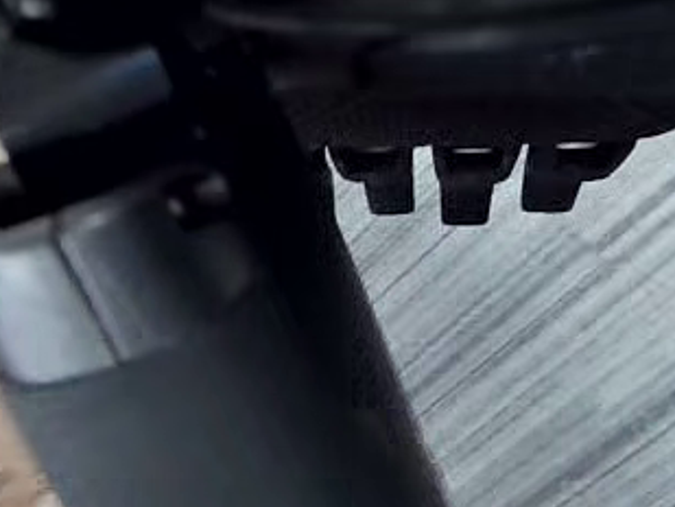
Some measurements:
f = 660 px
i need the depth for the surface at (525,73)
It's roughly 55 millimeters from the lens.
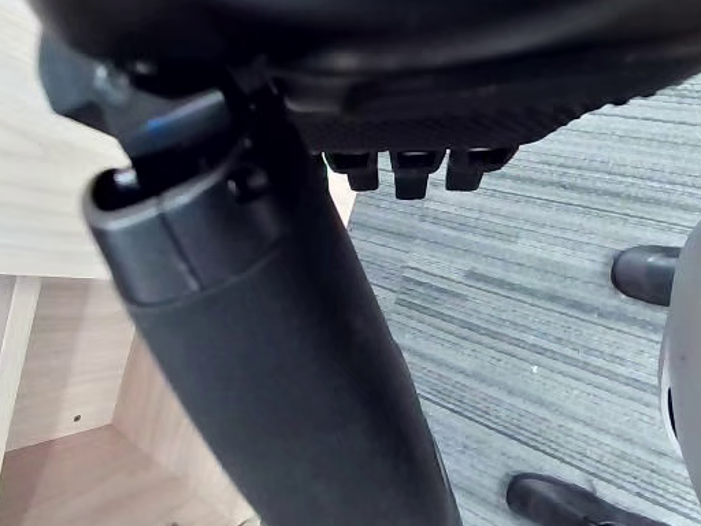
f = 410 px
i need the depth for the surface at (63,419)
It's roughly 723 millimeters from the lens.
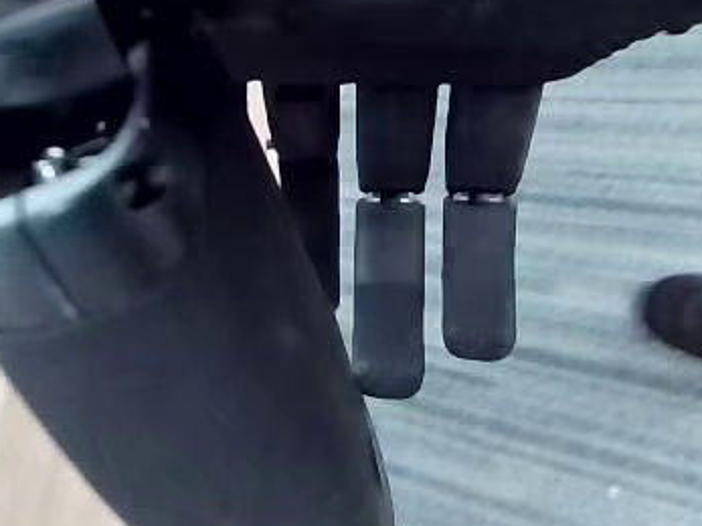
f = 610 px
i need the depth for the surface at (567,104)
It's roughly 594 millimeters from the lens.
